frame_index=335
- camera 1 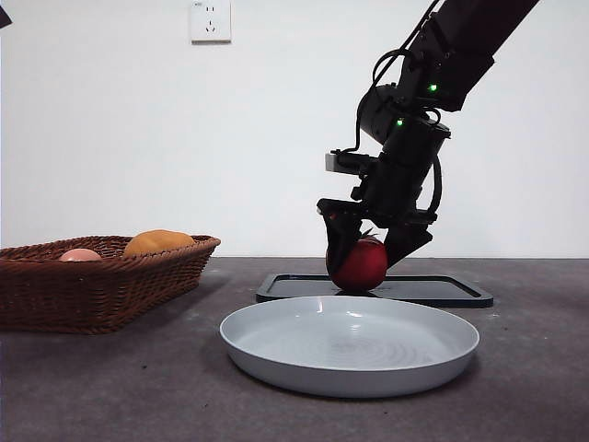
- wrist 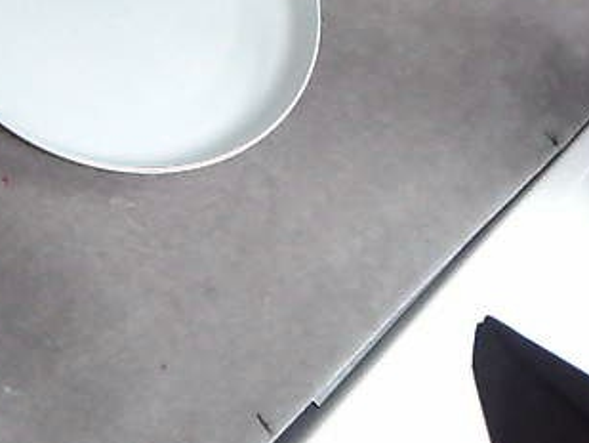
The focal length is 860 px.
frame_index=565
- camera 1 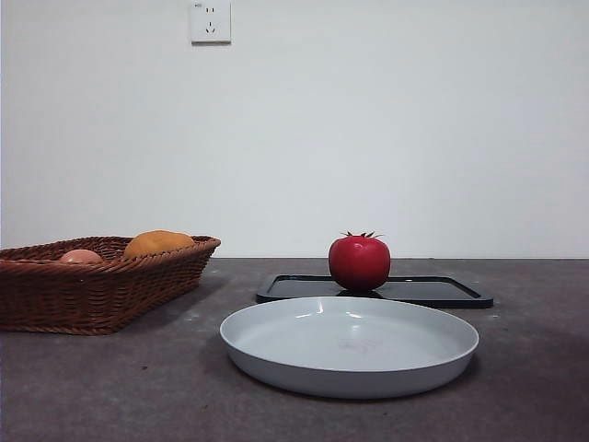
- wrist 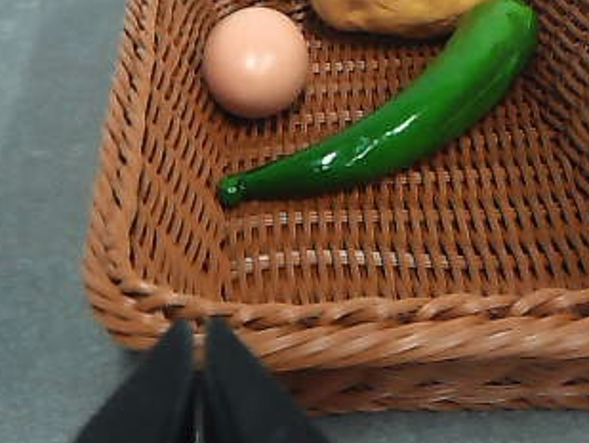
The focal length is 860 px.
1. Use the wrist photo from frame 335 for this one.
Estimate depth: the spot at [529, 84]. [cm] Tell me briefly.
Depth: 47.0 cm.
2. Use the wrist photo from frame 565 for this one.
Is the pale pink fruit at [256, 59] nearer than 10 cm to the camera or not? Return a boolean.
false
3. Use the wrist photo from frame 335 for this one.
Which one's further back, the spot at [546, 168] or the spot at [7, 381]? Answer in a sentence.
I'd go with the spot at [546, 168].
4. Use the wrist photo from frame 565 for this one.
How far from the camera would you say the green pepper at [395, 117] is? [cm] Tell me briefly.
31.3 cm from the camera.
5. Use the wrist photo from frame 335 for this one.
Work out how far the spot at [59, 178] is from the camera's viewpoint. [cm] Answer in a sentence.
Its depth is about 34.6 cm.
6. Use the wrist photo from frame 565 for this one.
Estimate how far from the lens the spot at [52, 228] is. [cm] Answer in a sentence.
It's 32.0 cm away.
